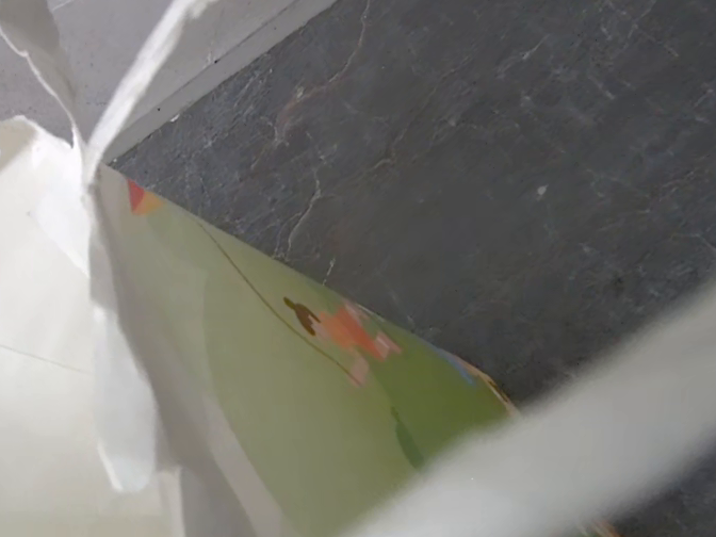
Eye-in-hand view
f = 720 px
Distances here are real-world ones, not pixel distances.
How far is point <440, 4> away from point <646, 316>?
Answer:
Around 0.185m
Depth reading at point <455, 223>?
Answer:
Around 0.358m
What's the depth to point <424, 42>?
Answer:
Around 0.392m
How far away does point <646, 316> sit from the point where this was shot?
Answer:
Around 0.306m
I'm trying to tell which is farther from the camera, point <438, 88> or point <570, 281>.
Answer:
Point <438, 88>
Say the depth of point <492, 215>.
Answer:
Around 0.349m
